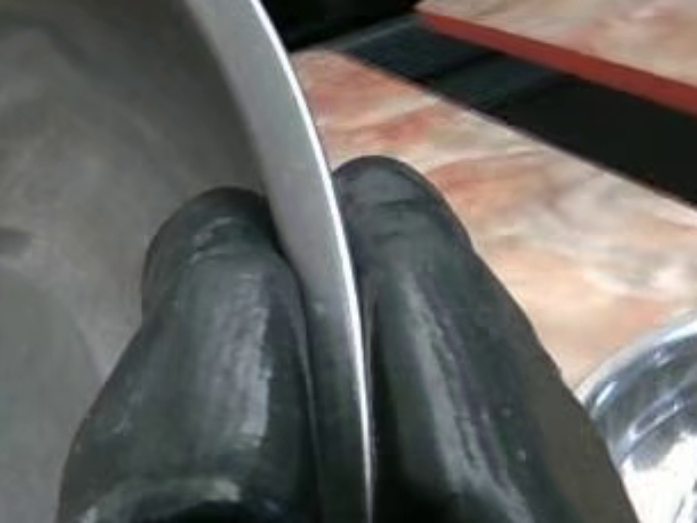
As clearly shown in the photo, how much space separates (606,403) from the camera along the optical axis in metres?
0.21

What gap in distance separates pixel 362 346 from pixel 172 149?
2.38 inches

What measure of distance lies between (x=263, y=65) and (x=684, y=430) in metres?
0.18

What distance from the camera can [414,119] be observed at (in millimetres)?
661

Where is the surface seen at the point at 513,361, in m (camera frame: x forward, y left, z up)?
(0.067, -0.012, -0.007)

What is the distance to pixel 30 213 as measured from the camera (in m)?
0.14

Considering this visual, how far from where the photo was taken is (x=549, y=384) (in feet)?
0.22

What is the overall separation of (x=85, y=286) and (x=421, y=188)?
6.5cm

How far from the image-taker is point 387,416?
65 mm

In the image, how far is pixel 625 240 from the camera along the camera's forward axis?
1.365 ft

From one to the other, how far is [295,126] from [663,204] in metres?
0.39

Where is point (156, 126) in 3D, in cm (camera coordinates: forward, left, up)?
(12.2, 2.6, 1.8)

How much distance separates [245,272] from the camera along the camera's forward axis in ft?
0.23

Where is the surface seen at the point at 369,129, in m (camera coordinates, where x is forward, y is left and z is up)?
(0.669, -0.013, 0.094)

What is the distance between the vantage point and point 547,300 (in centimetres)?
37.9

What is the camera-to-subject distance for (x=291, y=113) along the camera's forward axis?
7.9 cm
